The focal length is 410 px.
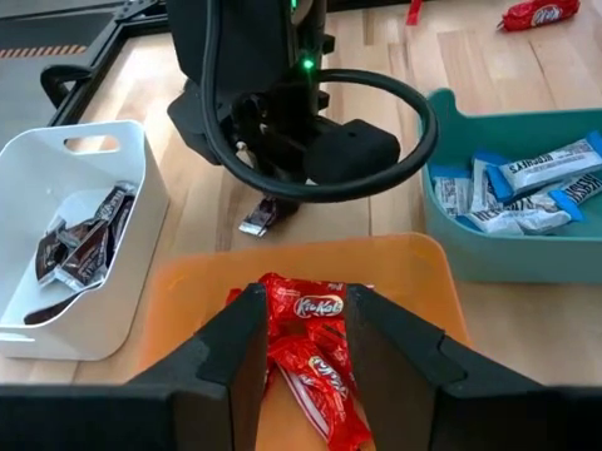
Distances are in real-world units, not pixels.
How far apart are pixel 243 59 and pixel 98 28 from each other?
306.9 centimetres

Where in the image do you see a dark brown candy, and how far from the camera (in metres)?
(260, 218), 0.353 metres

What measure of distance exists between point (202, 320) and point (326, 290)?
9.7 cm

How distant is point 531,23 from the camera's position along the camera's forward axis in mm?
484

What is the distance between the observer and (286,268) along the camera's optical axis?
278 mm

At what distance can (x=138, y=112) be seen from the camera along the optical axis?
491mm

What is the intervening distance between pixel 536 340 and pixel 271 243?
0.202 metres

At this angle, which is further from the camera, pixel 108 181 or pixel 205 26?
pixel 108 181

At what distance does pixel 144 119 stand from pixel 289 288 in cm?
32.2

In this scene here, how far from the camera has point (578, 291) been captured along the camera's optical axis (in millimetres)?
292

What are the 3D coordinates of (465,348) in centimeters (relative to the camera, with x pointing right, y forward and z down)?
(2.8, 7.2, 2.1)

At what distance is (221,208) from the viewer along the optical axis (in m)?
0.379

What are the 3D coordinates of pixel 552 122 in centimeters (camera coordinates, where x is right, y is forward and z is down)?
(19.7, 33.5, -8.1)

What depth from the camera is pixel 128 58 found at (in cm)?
57.7

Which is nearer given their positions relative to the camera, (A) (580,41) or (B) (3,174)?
(B) (3,174)

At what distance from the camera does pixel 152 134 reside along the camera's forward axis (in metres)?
0.461

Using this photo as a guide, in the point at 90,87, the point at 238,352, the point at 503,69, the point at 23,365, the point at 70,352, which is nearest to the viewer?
the point at 238,352

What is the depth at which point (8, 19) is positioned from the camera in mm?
2960
